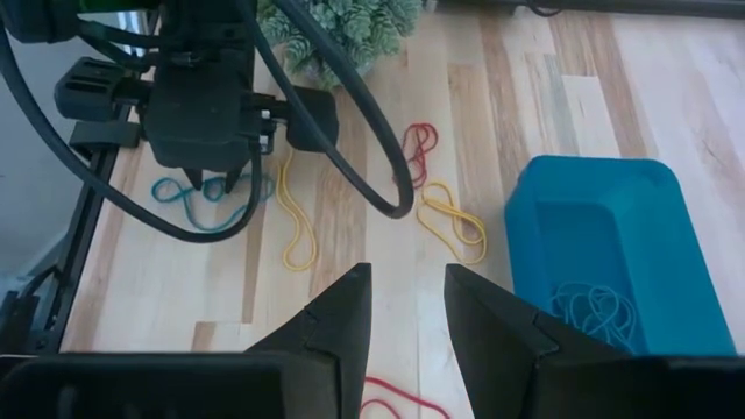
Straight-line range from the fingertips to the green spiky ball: 25cm.
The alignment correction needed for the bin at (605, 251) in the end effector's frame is 20cm to the right and 10cm down.
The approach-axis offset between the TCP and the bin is 21cm.
